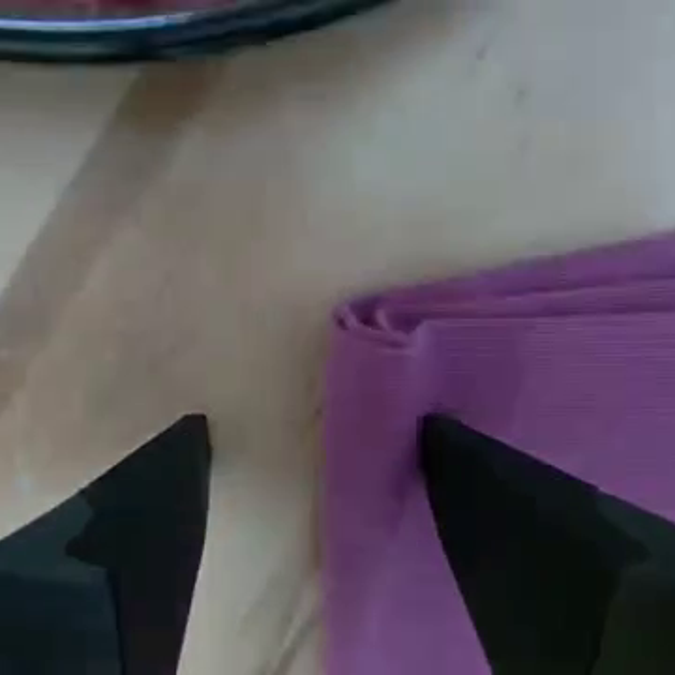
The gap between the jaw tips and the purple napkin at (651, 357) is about 0.061 m.
